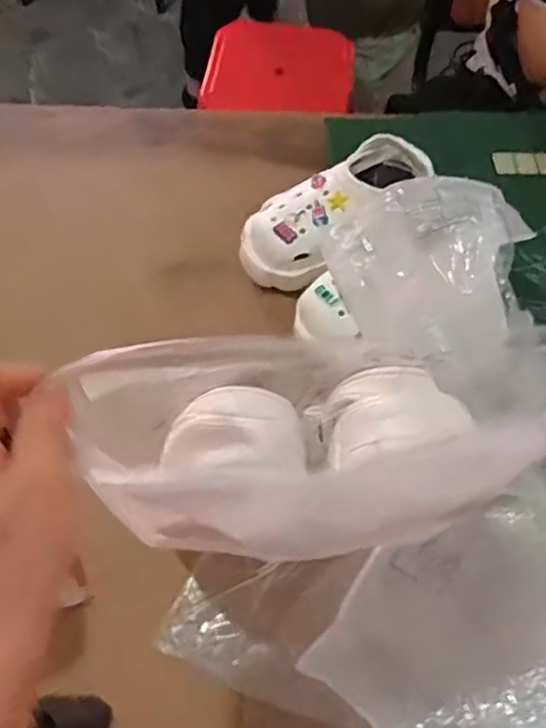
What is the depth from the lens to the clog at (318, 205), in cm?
76.9
